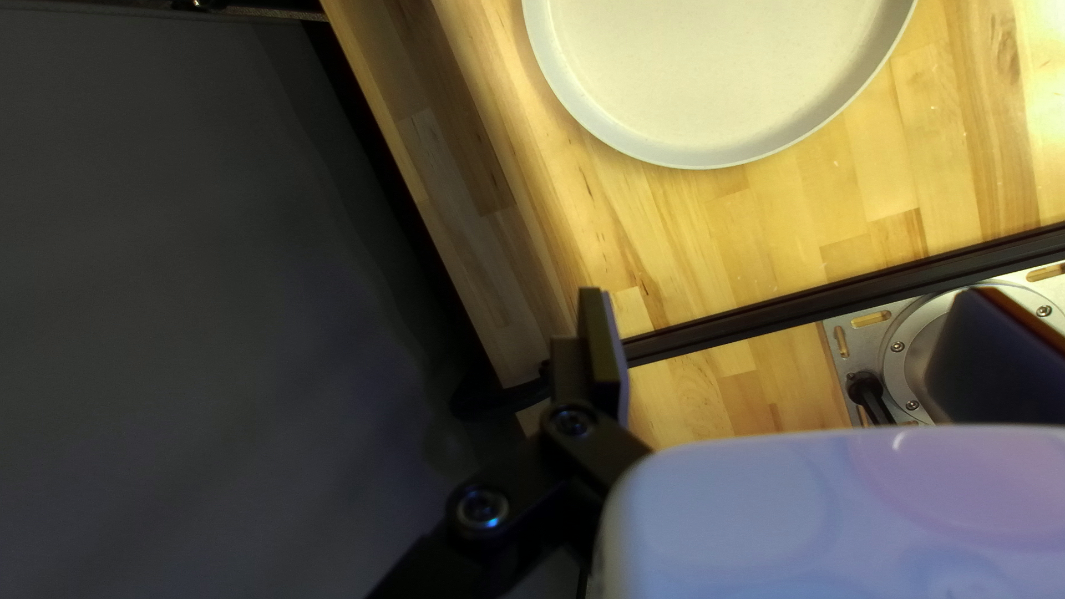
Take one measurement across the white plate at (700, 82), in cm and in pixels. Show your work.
True size ≈ 21.3 cm
Edge pixels: (549, 84), (866, 84)
Apparent size = 866 - 549 = 317 px
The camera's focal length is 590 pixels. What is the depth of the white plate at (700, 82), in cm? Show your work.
Depth = focal length · true size / apparent size = 590 · 21.3 / 317 = 39.6 cm
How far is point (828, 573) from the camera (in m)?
0.061
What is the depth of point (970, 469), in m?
0.072
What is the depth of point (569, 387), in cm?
11.7
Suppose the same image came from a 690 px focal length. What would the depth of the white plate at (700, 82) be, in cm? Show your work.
Depth = focal length · true size / apparent size = 690 · 21.3 / 317 = 46.4 cm
